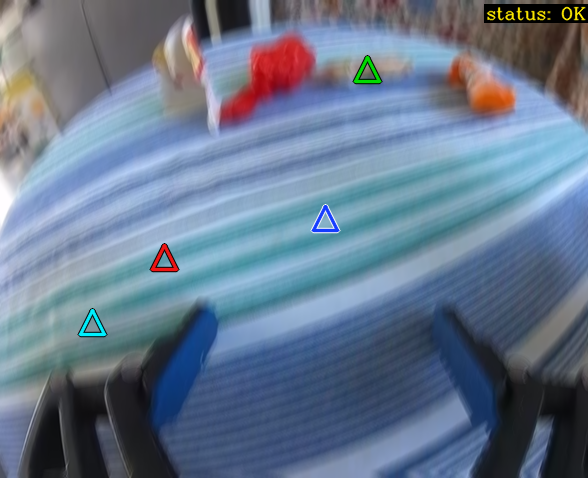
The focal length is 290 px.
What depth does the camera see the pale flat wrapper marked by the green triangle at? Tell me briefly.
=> 202 millimetres from the camera.
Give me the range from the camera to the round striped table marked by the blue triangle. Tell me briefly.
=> About 134 millimetres from the camera.
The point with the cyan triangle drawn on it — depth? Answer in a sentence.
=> The point with the cyan triangle drawn on it sits about 110 millimetres away.
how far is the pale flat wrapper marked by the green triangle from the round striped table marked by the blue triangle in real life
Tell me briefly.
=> 152 millimetres
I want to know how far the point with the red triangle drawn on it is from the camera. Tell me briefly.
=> Approximately 129 millimetres.
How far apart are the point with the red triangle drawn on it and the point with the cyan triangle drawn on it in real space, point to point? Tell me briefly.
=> Close to 51 millimetres.
